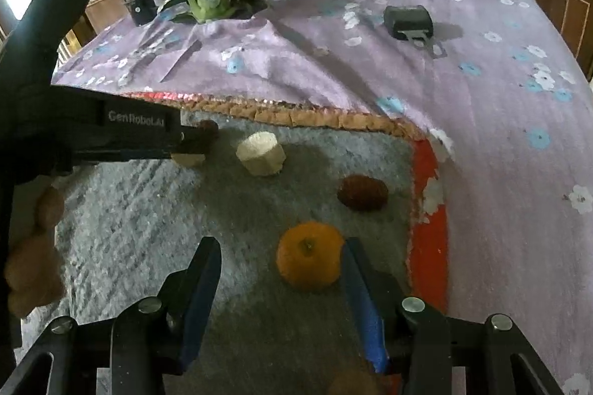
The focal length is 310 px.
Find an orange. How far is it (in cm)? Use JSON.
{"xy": [311, 254], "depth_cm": 13.3}
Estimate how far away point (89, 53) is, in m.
0.515
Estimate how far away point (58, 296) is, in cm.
12.6
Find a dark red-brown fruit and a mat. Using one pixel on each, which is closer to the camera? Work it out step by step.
Dark red-brown fruit: pixel (362, 193), depth ~ 16.2 cm
Mat: pixel (173, 213), depth ~ 19.9 cm
Depths: 16.2 < 19.9
Closer: dark red-brown fruit
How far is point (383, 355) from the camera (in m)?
0.063
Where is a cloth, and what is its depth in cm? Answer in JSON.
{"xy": [524, 138], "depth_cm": 17.3}
